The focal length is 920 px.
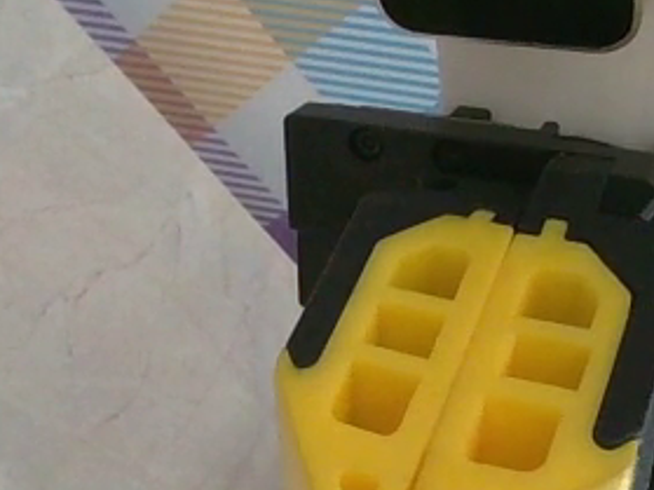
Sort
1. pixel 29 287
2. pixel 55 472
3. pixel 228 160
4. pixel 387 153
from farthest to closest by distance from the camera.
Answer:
1. pixel 228 160
2. pixel 29 287
3. pixel 55 472
4. pixel 387 153

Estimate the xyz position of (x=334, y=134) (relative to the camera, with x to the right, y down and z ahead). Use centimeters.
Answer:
(0.1, -2.0, 16.9)

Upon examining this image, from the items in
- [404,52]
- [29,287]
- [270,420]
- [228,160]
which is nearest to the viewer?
[29,287]

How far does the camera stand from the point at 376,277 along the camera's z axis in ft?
0.45

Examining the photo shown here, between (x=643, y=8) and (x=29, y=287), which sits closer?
(x=643, y=8)

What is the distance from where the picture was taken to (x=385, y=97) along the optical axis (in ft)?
2.26

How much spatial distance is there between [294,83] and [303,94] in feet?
0.04

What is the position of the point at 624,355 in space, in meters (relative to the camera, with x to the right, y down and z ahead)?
(0.040, 0.015, 0.120)

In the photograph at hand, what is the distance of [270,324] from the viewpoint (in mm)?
641

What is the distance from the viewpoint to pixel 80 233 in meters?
0.55

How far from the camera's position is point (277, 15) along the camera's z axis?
0.68 meters

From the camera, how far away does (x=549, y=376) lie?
0.12 meters

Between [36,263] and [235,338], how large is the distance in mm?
147

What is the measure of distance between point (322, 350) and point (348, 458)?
18 millimetres

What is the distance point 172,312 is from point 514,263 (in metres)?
0.46

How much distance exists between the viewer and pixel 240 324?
24.26 inches

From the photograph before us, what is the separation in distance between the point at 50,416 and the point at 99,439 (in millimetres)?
30

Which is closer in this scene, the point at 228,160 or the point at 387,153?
the point at 387,153

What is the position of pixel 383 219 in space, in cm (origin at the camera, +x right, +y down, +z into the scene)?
(0.9, -0.4, 14.6)

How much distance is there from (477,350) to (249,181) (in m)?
0.64

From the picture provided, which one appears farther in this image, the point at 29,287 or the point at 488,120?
the point at 29,287

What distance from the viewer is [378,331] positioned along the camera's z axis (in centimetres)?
13.4

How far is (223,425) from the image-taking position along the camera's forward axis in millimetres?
557
